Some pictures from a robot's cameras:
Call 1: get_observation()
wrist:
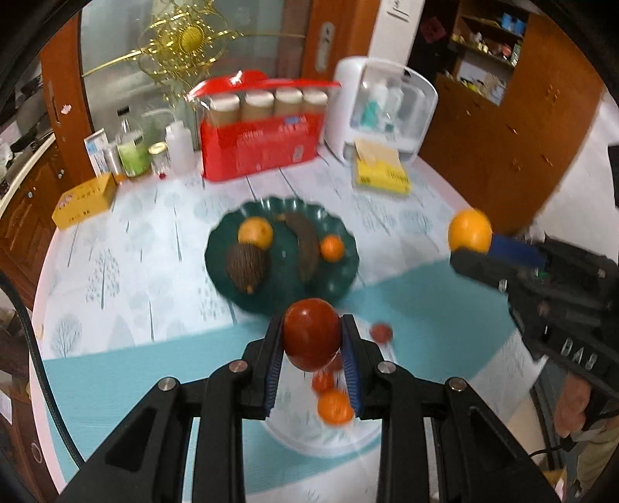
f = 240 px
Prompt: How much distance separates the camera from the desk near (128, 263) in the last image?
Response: By my estimate, the desk near (128, 263) in the last image is 33.3 cm from the camera.

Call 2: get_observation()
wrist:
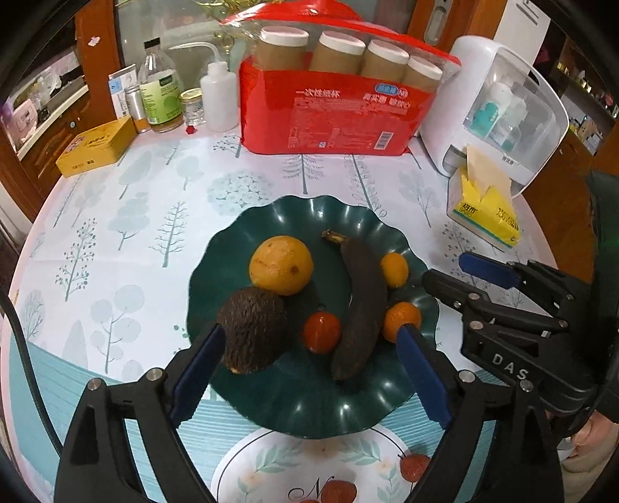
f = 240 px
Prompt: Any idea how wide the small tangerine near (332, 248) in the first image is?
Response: Edge to edge, the small tangerine near (332, 248) in the first image spans 4.0 cm.

